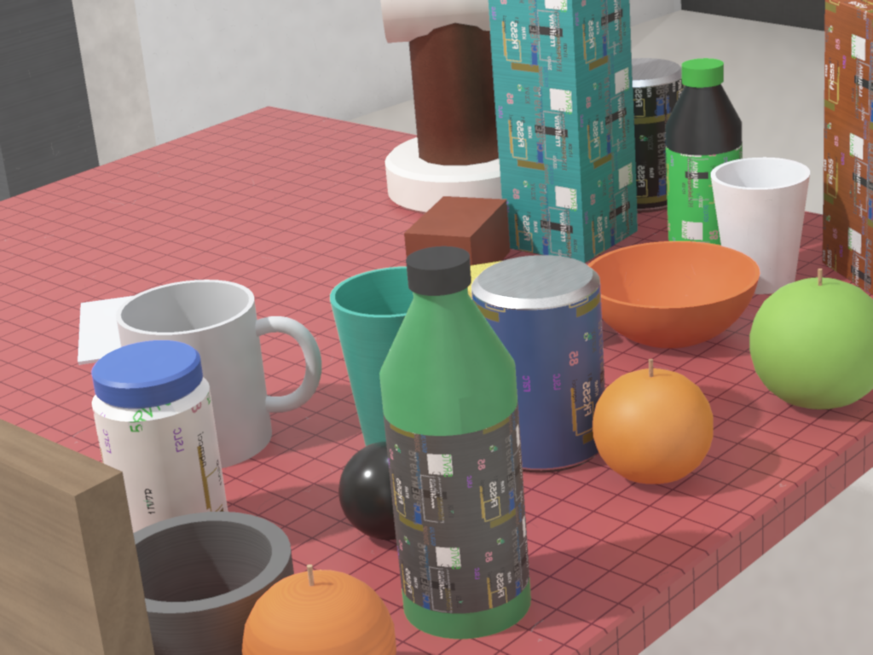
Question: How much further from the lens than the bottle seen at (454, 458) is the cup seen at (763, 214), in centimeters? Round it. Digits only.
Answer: 37

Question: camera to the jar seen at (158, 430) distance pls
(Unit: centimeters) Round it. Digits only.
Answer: 90

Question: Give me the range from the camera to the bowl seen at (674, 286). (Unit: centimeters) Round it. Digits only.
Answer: 119

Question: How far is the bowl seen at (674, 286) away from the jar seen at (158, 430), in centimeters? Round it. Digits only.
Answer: 44

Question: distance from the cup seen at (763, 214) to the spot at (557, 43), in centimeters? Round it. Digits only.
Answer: 19

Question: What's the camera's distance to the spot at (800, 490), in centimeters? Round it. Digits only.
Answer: 96

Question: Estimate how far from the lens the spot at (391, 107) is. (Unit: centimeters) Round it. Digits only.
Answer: 406

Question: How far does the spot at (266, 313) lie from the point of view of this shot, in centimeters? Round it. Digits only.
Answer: 125

